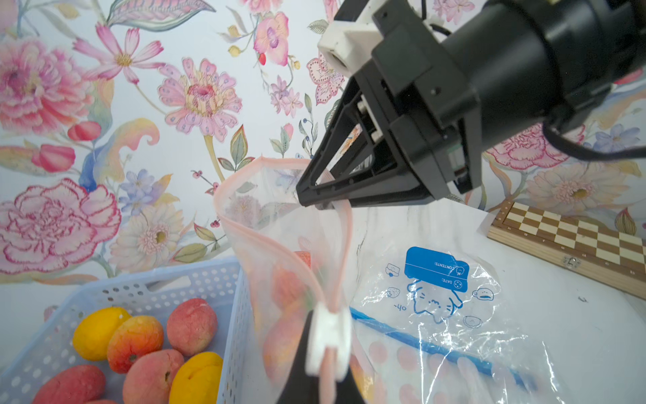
Less than 0.27 metres between the lens and the chessboard seen at [576, 241]?
(A) Yes
(B) No

B

distance from camera to the spot at pixel [562, 162]?
(A) 0.665 metres
(B) 0.470 metres

B

Which one is farther, camera-wise: the spot at pixel [187, 316] or the spot at pixel [279, 135]?
(A) the spot at pixel [187, 316]
(B) the spot at pixel [279, 135]

B

Is the spot at pixel [494, 165] more in the foreground than the spot at pixel [141, 150]?
(A) Yes
(B) No

B

Find the distance between the spot at pixel [101, 243] and the chessboard seen at [576, 241].
(A) 0.846 metres
(B) 1.797 metres

A

